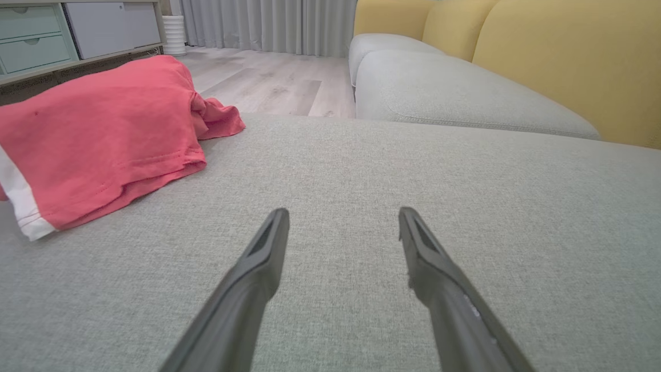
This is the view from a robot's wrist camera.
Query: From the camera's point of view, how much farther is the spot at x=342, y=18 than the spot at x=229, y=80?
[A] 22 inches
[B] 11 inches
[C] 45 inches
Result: C
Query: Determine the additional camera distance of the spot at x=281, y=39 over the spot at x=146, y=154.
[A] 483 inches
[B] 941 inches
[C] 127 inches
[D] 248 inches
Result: C
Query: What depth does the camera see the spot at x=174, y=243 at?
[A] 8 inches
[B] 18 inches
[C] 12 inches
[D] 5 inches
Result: A
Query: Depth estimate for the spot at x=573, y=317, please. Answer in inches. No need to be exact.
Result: 6 inches
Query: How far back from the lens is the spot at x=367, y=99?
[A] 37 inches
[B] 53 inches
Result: A
